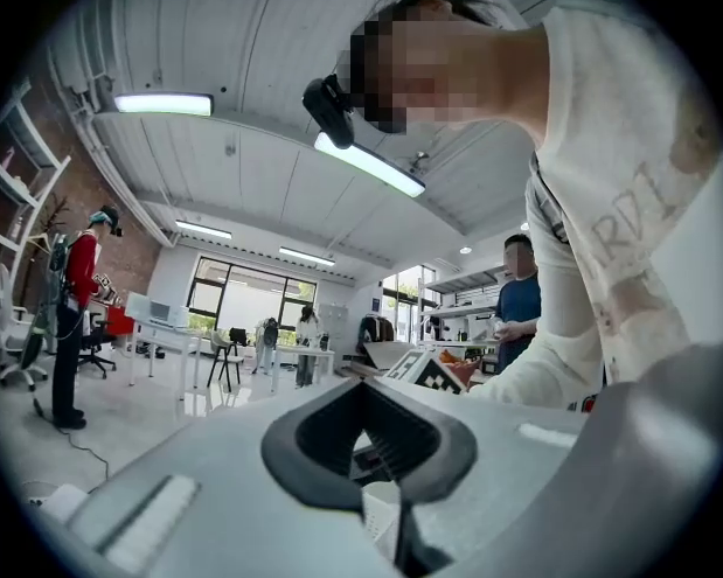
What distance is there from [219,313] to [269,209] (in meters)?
3.26

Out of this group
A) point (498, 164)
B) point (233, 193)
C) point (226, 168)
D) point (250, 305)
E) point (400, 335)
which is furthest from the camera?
point (400, 335)

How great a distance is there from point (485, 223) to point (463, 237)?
1.422 feet

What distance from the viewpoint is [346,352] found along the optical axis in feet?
17.29

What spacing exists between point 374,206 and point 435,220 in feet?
3.07

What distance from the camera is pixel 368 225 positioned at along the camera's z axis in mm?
3007

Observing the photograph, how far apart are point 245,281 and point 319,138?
4442 mm

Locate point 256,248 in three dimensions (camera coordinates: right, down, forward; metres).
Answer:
(-2.696, -1.056, 4.078)

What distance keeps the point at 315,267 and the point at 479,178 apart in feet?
14.79

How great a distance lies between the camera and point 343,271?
5.30 m

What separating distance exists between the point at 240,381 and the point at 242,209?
2935mm

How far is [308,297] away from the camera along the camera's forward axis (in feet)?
17.18

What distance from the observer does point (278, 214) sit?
276.7 centimetres

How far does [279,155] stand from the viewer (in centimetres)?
168.6

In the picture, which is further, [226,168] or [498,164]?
[226,168]

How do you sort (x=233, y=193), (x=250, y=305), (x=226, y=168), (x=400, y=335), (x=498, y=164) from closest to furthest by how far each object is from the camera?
(x=498, y=164), (x=226, y=168), (x=233, y=193), (x=250, y=305), (x=400, y=335)

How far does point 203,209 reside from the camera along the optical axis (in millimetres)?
2323

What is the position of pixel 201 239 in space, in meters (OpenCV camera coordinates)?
(-4.263, -1.321, 3.657)

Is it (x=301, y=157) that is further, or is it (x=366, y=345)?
(x=366, y=345)

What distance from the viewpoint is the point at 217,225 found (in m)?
3.10

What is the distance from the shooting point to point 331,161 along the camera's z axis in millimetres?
1778

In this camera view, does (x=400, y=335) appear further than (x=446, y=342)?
Yes

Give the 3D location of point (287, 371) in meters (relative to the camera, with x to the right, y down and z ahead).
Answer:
(-1.725, 1.952, 3.740)
